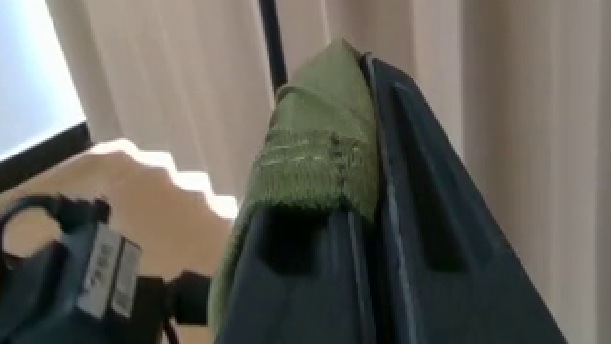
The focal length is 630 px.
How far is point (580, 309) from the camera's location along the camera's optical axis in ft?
2.959

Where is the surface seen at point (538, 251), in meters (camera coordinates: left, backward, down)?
(-0.319, -0.879, 0.107)

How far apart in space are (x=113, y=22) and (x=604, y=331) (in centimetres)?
104.8

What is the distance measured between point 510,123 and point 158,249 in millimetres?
908

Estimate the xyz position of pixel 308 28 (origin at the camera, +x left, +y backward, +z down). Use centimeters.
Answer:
(-0.5, -96.0, -22.4)

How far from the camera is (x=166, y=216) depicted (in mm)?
1503

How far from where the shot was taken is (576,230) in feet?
2.706

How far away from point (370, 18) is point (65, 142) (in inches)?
55.14

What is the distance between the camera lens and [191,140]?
4.568ft

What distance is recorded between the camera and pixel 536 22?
0.683 meters

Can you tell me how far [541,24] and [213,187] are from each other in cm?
84.4

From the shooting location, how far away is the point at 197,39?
41.79 inches

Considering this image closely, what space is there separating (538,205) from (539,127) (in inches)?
4.76

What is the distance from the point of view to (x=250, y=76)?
1049 mm

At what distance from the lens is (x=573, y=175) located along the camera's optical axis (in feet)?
2.560

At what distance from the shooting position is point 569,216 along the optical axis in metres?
0.823

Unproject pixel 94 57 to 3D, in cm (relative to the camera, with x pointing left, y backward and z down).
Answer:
(48.8, -144.4, -26.8)

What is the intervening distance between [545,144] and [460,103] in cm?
12.2
